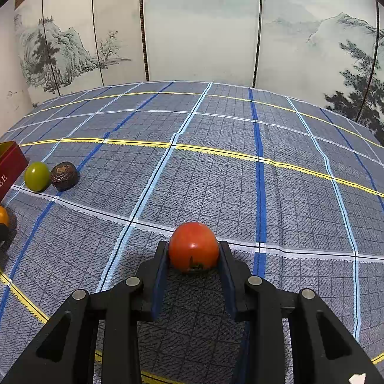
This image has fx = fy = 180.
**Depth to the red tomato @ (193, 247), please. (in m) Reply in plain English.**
The photo places the red tomato @ (193, 247) at a depth of 0.098 metres.

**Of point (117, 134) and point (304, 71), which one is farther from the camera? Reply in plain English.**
Out of point (304, 71) and point (117, 134), the one further from the camera is point (304, 71).

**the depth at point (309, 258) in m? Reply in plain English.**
The distance between the lens and point (309, 258) is 0.116 metres.

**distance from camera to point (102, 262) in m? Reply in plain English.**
The range from the camera to point (102, 262) is 0.118 metres.

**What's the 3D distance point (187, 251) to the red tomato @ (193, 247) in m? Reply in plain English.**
Straight-line distance, point (187, 251) to the red tomato @ (193, 247): 0.005 metres.

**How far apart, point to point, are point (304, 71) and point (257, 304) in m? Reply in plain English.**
Taking depth into account, point (304, 71) and point (257, 304) are 0.823 metres apart.

